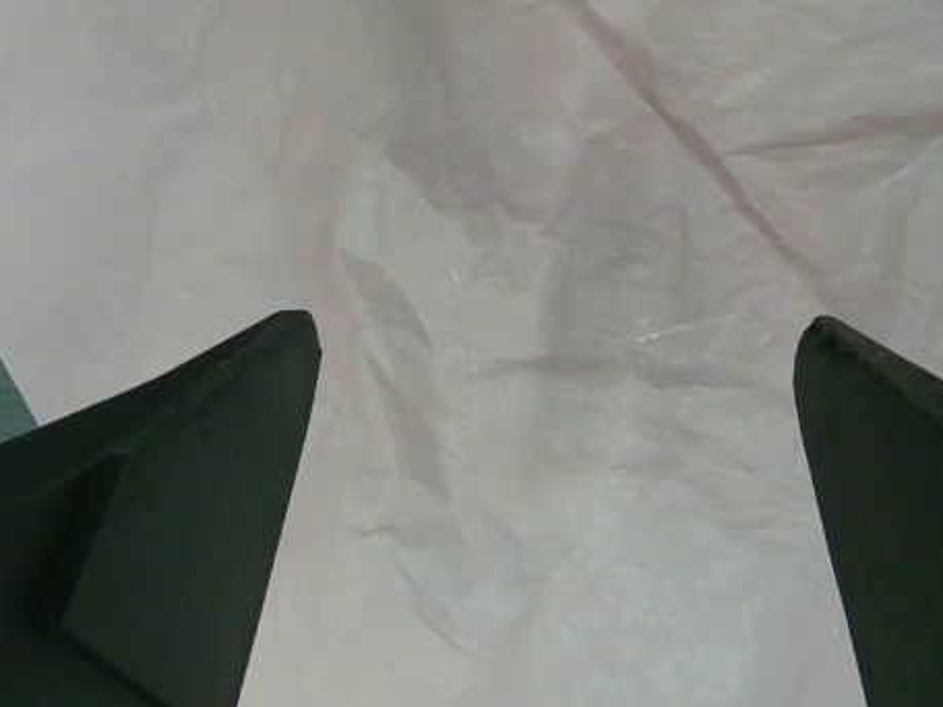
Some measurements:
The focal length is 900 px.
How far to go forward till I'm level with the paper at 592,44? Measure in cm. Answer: 17.9
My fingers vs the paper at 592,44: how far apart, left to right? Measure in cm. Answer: 1.3 right
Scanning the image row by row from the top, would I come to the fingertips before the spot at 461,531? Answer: yes
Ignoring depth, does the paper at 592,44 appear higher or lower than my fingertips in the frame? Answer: higher
